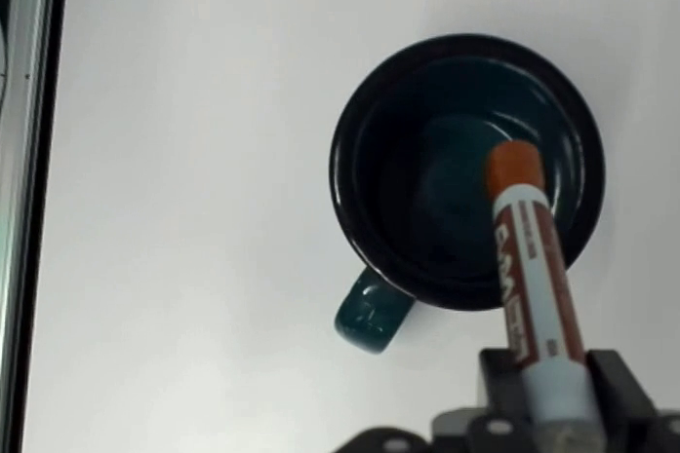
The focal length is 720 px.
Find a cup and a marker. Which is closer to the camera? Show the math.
Cup: pixel (466, 93), depth ≈ 30.4 cm
Marker: pixel (544, 336), depth ≈ 16.6 cm
Compare the depths: 16.6 < 30.4
Closer: marker
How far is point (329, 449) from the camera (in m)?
0.365
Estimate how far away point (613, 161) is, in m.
0.354
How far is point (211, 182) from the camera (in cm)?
35.8
